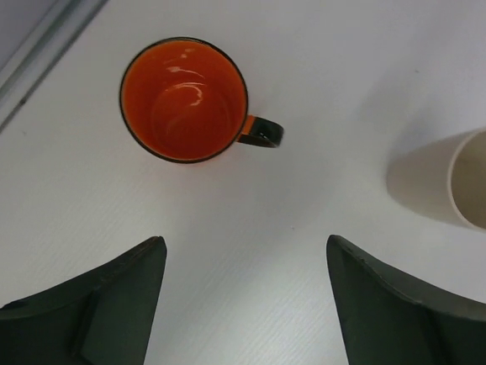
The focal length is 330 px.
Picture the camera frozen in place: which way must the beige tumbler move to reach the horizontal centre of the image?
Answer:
left
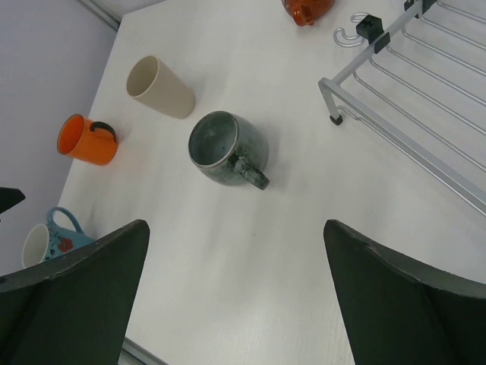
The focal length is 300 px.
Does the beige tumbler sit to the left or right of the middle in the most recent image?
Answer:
left
